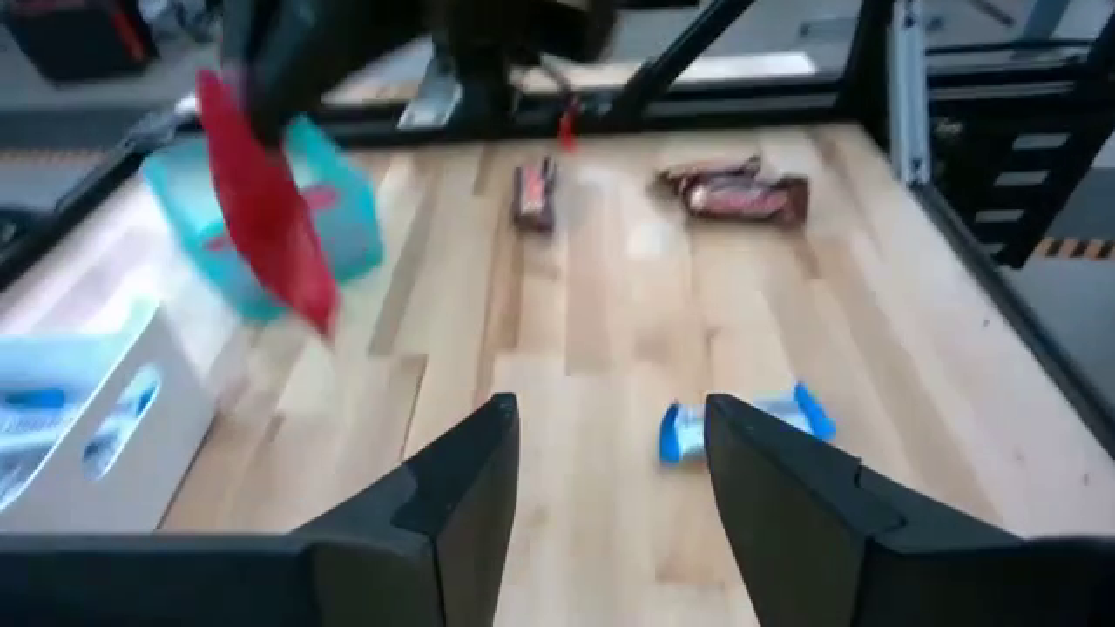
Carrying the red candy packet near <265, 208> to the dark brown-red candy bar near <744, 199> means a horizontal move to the right in the frame.
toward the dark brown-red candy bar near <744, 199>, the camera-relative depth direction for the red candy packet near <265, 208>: farther
